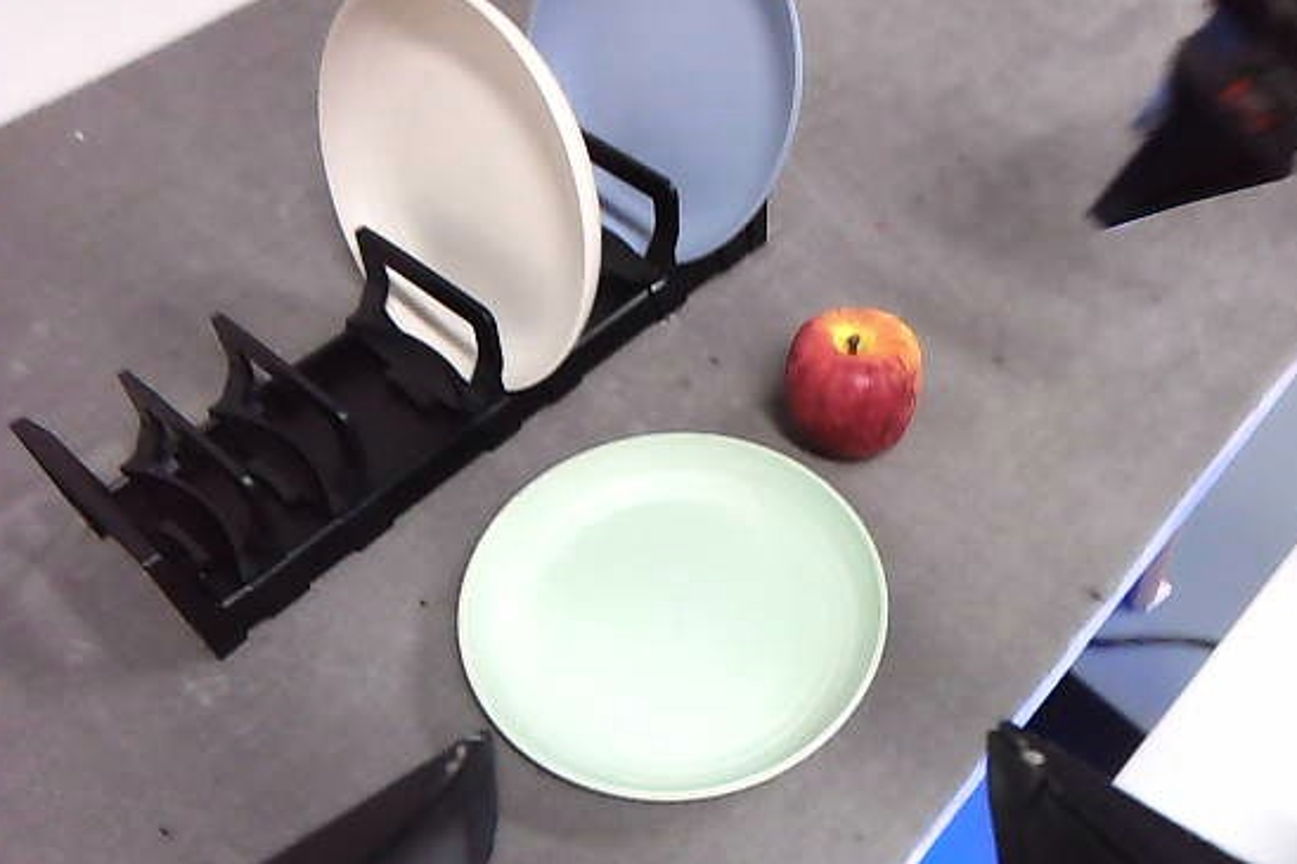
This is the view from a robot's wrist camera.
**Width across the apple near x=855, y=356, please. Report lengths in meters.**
About 0.068 m, judging by the image.

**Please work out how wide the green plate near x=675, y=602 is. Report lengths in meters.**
About 0.199 m, judging by the image.

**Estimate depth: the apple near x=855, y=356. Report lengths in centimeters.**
Around 53.3 cm.

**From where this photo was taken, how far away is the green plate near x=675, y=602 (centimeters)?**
52.2 cm or so.

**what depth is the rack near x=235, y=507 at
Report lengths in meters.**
The depth is 0.534 m.

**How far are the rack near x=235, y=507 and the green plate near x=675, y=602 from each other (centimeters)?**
The distance is about 22.3 cm.

